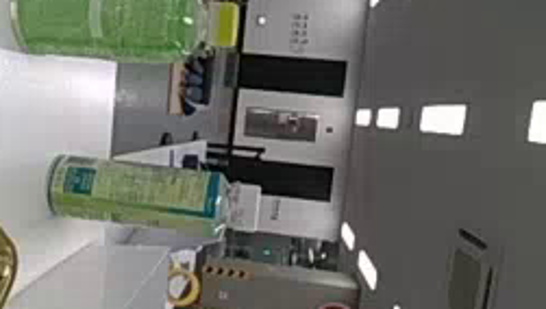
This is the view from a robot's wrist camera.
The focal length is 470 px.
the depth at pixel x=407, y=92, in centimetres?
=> 684.5
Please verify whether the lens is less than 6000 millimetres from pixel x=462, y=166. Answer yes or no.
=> yes
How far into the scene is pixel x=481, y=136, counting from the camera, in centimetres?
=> 427.0
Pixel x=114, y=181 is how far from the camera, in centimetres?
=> 38.1
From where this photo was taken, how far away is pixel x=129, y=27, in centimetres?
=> 30.7
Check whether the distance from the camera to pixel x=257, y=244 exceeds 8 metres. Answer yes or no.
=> yes
